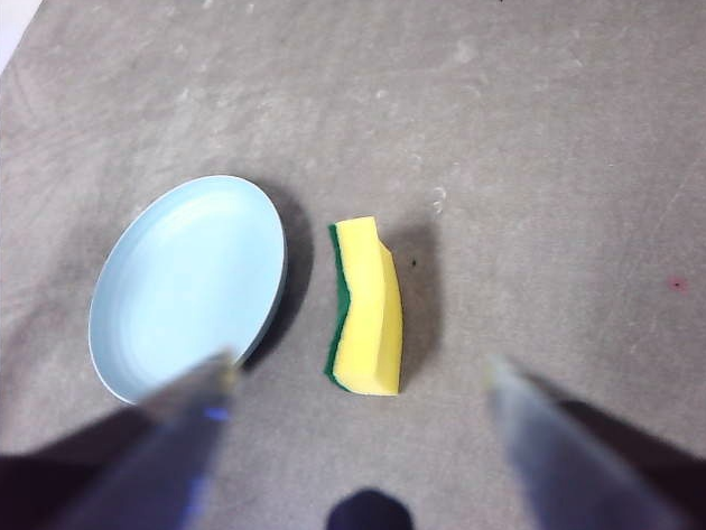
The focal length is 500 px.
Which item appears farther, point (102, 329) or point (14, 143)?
point (14, 143)

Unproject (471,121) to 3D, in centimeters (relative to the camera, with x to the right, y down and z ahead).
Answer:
(9.1, -11.0, 38.6)

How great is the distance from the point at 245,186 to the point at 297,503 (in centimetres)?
25.1

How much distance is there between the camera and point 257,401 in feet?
1.23

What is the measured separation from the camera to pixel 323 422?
34.6 cm

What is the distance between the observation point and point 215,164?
503 mm

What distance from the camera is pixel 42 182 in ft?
2.09

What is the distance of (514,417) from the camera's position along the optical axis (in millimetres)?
113

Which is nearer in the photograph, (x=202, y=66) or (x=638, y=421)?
(x=638, y=421)

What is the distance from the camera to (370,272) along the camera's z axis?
0.989 ft

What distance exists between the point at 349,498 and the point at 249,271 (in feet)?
0.64

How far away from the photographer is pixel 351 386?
301 millimetres

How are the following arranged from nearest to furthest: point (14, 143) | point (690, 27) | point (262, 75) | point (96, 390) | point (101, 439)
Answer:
point (101, 439) < point (690, 27) < point (96, 390) < point (262, 75) < point (14, 143)

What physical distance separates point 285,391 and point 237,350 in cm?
5.5

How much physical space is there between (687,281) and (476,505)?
0.17 m

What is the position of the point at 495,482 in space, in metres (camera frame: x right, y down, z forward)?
(0.080, 0.123, 0.285)

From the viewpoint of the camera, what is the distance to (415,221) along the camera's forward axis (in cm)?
37.5

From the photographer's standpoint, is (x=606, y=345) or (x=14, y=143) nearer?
(x=606, y=345)

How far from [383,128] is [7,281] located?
18.51 inches

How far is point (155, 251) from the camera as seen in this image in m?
0.48

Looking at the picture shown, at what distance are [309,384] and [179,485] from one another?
10.45 inches

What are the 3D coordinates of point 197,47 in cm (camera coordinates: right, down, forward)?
(-18.2, -25.6, 59.9)

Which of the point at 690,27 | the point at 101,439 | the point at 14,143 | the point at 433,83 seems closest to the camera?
the point at 101,439
